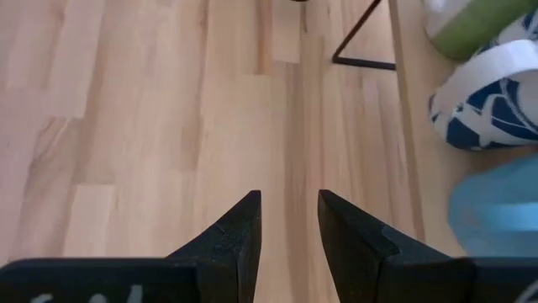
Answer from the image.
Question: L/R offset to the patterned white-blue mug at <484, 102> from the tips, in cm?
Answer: From here, 13.0 cm right.

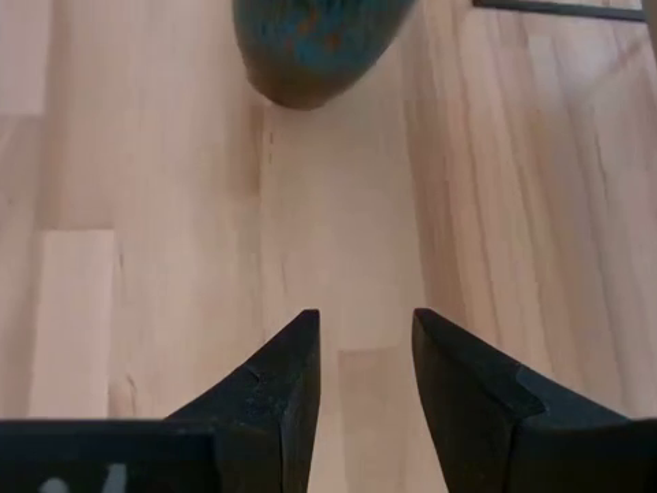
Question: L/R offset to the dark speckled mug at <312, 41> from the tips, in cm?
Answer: From here, 2.0 cm left.

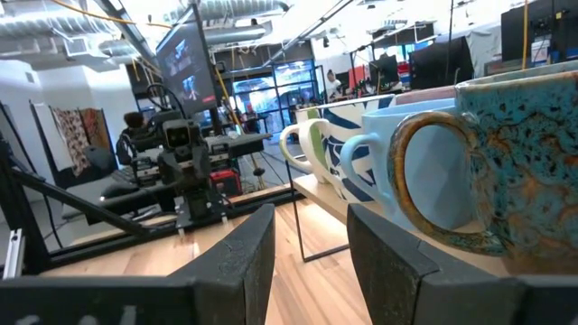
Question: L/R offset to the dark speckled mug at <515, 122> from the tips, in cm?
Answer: From here, 8.6 cm right.

